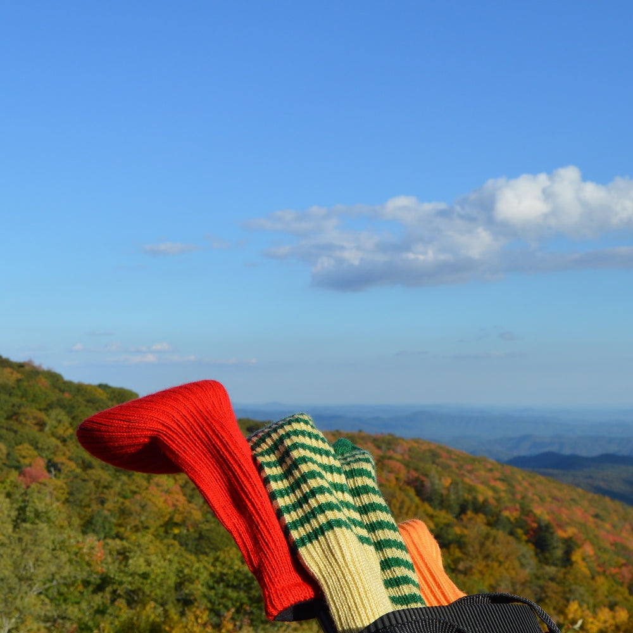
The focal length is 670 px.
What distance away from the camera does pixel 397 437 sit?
2977 inches

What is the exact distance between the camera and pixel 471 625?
51.6 inches

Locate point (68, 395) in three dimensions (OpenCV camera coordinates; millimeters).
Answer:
(-19411, 6207, 52000)

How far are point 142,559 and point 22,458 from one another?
18.4 meters

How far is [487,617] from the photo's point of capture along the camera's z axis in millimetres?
1350

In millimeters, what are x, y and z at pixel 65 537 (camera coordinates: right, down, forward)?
(-9527, 8398, 25266)

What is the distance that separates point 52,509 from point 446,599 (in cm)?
2935

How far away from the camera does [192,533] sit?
35.0m

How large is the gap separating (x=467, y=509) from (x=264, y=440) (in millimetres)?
55531

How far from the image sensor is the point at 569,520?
2383 inches

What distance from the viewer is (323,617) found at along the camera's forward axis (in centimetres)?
142

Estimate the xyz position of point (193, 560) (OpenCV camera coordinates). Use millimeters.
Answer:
(-4830, 9572, 26109)

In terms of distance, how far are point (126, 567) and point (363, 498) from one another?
25.1m

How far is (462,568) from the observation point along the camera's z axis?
39.2 meters

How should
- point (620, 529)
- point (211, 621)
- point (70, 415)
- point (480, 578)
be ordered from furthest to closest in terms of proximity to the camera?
point (620, 529)
point (70, 415)
point (480, 578)
point (211, 621)

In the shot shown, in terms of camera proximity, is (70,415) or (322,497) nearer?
(322,497)

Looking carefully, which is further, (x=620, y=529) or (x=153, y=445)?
(x=620, y=529)

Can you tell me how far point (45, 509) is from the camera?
1078 inches

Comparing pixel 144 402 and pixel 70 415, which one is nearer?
pixel 144 402

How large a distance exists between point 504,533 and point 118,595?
105 feet

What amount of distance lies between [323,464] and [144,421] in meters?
0.41

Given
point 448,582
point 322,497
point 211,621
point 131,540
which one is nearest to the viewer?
point 322,497

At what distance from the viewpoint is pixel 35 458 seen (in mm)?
39562
